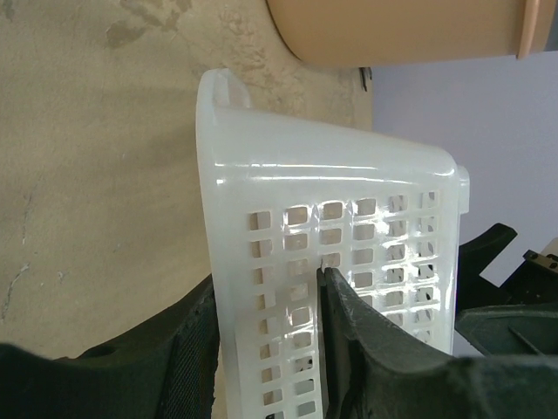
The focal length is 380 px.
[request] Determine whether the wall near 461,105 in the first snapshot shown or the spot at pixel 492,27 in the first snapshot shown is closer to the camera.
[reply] Of the wall near 461,105 in the first snapshot shown and the spot at pixel 492,27 in the first snapshot shown, nearest the camera position is the spot at pixel 492,27 in the first snapshot shown.
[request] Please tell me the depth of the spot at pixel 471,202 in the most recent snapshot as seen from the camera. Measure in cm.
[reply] Along the camera's viewing axis, the spot at pixel 471,202 in the most recent snapshot is 67.8 cm out.
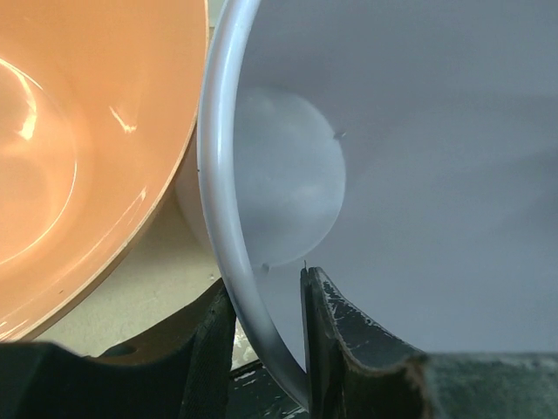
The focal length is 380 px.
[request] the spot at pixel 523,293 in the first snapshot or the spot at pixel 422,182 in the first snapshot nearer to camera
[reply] Comparing the spot at pixel 523,293 in the first snapshot with the spot at pixel 422,182 in the first snapshot, the nearer to the camera is the spot at pixel 422,182 in the first snapshot.
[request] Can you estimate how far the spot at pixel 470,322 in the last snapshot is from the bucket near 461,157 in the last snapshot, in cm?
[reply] The segment joining the bucket near 461,157 in the last snapshot and the spot at pixel 470,322 in the last snapshot has a length of 10.3 cm.
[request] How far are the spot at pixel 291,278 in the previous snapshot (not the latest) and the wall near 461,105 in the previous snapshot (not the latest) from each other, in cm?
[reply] The direct distance between the spot at pixel 291,278 in the previous snapshot (not the latest) and the wall near 461,105 in the previous snapshot (not the latest) works out to 64.7 cm.
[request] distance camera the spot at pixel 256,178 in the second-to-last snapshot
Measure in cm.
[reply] The camera sees the spot at pixel 256,178 in the second-to-last snapshot at a depth of 12.4 cm.
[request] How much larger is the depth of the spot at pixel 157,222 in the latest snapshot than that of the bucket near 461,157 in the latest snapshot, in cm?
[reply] Compared with the bucket near 461,157 in the latest snapshot, the spot at pixel 157,222 in the latest snapshot is farther from the lens by 11.9 cm.
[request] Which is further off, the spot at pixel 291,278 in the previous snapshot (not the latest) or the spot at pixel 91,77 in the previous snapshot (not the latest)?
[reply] Between the spot at pixel 291,278 in the previous snapshot (not the latest) and the spot at pixel 91,77 in the previous snapshot (not the latest), the greater distance from the camera belongs to the spot at pixel 91,77 in the previous snapshot (not the latest).
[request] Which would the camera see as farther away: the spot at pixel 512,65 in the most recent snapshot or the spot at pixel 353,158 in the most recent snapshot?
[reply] Comparing the spot at pixel 353,158 in the most recent snapshot and the spot at pixel 512,65 in the most recent snapshot, the more distant object is the spot at pixel 353,158 in the most recent snapshot.
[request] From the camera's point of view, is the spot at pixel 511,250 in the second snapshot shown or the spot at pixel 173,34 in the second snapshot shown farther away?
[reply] Of the two, the spot at pixel 173,34 in the second snapshot shown and the spot at pixel 511,250 in the second snapshot shown, the farther is the spot at pixel 511,250 in the second snapshot shown.
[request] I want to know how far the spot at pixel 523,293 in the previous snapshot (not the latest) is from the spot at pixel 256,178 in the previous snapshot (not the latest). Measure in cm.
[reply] In the real scene, the spot at pixel 523,293 in the previous snapshot (not the latest) and the spot at pixel 256,178 in the previous snapshot (not the latest) are separated by 27.7 cm, point to point.
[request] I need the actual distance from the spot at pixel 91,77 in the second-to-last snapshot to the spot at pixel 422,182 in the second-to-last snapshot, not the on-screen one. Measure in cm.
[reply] The Euclidean distance from the spot at pixel 91,77 in the second-to-last snapshot to the spot at pixel 422,182 in the second-to-last snapshot measures 19.5 cm.
